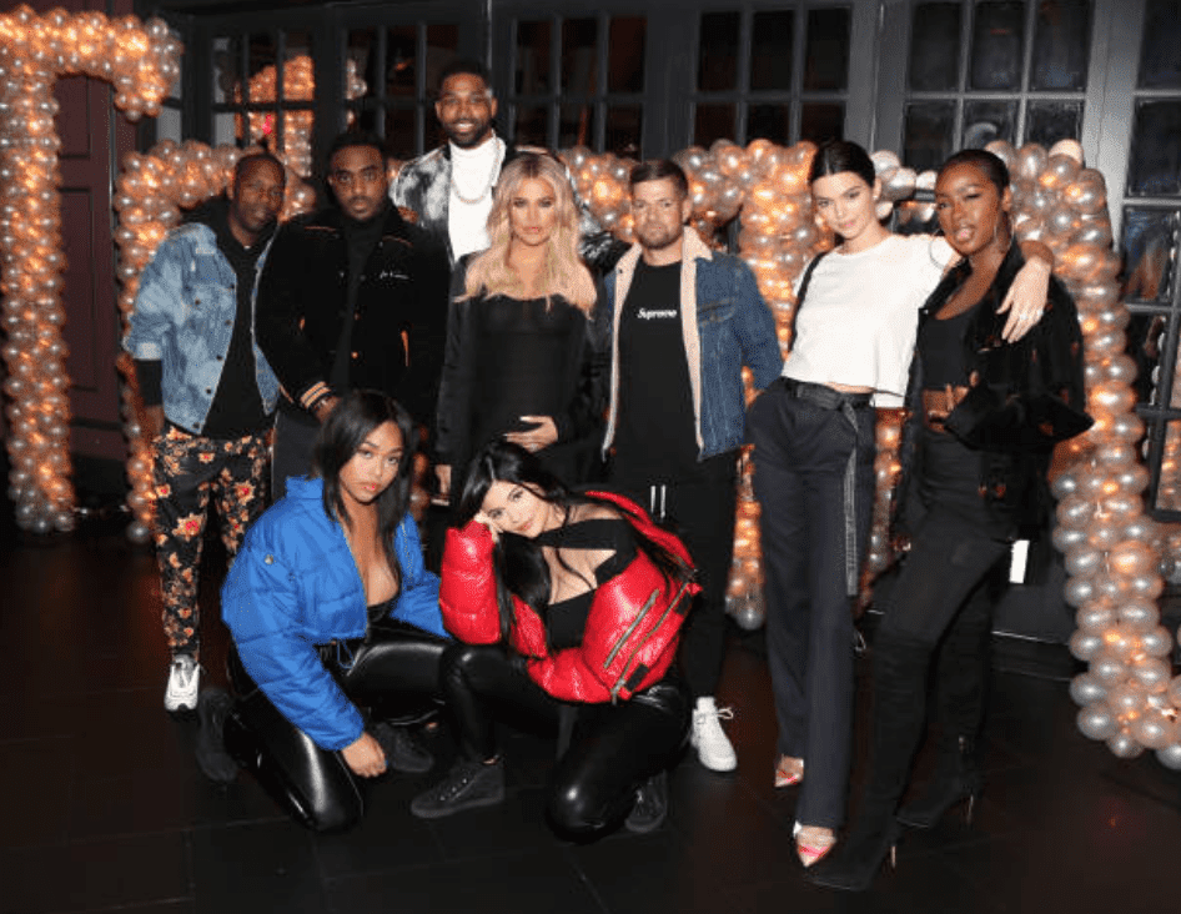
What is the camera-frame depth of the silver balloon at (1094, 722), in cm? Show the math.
Opposite edges: (1076, 722), (1117, 722)
True size parallel to the image plane ≈ 13.6 cm
Size in pixels = 1117 − 1076 = 41 px
Focal length ≈ 1100 px
Distance from the camera = focal length × true size ÷ size in pixels = 1100 × 13.6 ÷ 41 = 364.9 cm
